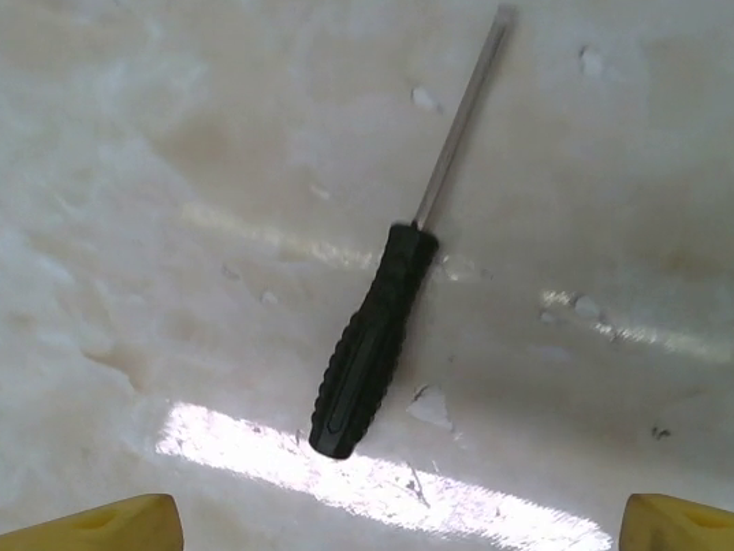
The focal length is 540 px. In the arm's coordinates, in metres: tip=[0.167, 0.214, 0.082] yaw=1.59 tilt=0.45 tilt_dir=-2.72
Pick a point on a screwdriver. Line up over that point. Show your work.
Screwdriver: at (357, 380)
Going straight down, the gripper lands at: (444, 420)
Gap right in the picture ≈ -0.025 m
Gap up in the picture ≈ 0.014 m
Picture right, in the arm's axes = (cos(yaw), sin(yaw)) = (cos(1.59), sin(1.59)) = (-0.019, 1.000)
Picture up, in the arm's axes = (-sin(yaw), cos(yaw)) = (-1.000, -0.019)
Move = gap right × picture right + gap up × picture up = -0.025 × (-0.019, 1.000) + 0.014 × (-1.000, -0.019) = (-0.014, -0.025) m
Goal = tip + move = (0.167, 0.214) + (-0.014, -0.025) = (0.153, 0.189) m
Distance to move = √((-0.014)² + (-0.025)²) = 0.029 m
Lined up already (within 0.02 m)? 0.029 ≥ 0.02, so no
